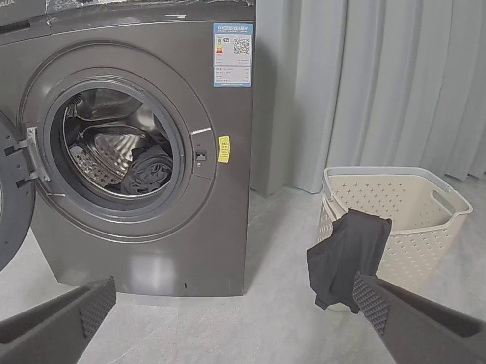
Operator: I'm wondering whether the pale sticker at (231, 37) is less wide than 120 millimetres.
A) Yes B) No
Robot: A
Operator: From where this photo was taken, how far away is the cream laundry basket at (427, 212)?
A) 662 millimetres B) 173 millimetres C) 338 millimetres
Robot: A
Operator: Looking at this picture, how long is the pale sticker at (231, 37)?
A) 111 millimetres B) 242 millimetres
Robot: A
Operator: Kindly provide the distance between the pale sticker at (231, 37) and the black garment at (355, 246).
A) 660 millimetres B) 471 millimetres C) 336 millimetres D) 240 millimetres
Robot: B
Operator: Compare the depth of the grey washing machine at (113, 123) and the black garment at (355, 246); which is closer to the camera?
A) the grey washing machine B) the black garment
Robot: B
